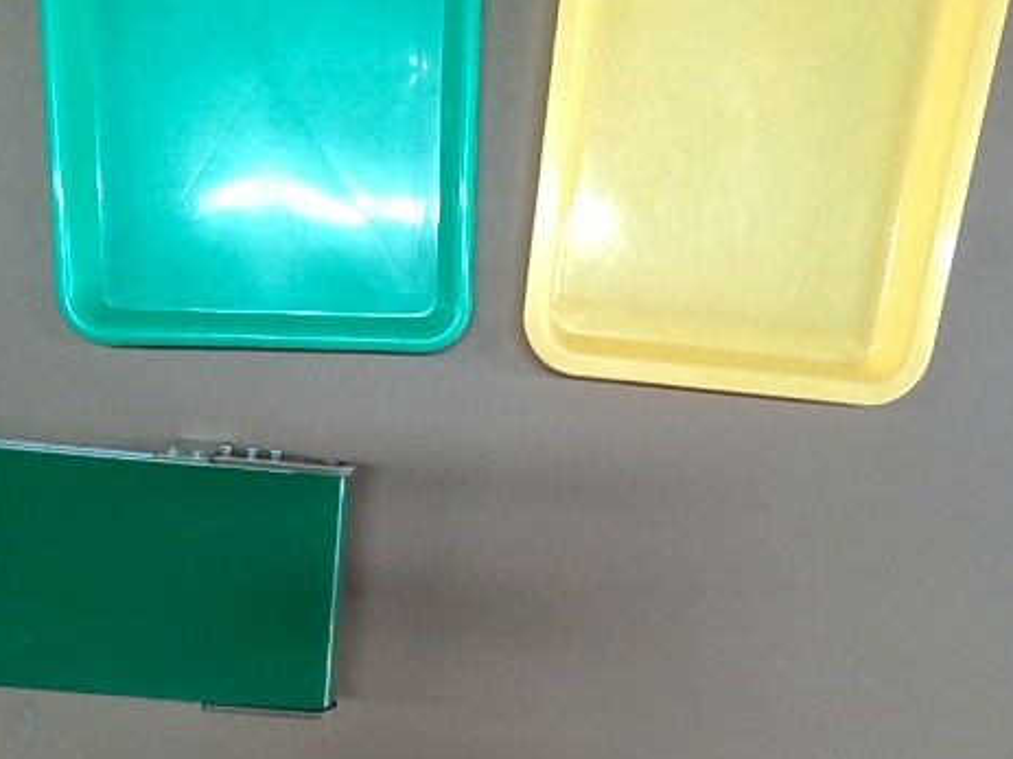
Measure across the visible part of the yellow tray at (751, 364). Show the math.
Real span ≈ 26.4 cm
Edges: (542, 142), (964, 186)
Apparent span = √((964 - 542)² + (186 - 142)²) = 424 px
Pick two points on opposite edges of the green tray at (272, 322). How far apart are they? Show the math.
Real span ≈ 25.4 cm
Edges: (49, 157), (475, 157)
Apparent span = 475 - 49 = 426 px
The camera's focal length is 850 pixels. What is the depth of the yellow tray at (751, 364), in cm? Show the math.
Distance = focal length × real span / apparent span = 850 × 26.4 / 424 = 52.9 cm
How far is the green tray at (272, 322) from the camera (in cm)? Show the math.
Distance = focal length × real span / apparent span = 850 × 25.4 / 426 = 50.7 cm
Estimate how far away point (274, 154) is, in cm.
52.3
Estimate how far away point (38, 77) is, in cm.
50.9
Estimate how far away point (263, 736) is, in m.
0.603
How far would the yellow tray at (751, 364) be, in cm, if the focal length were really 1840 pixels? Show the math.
Distance = focal length × real span / apparent span = 1840 × 26.4 / 424 = 114.6 cm
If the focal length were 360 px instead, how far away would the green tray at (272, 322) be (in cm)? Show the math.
Distance = focal length × real span / apparent span = 360 × 25.4 / 426 = 21.5 cm
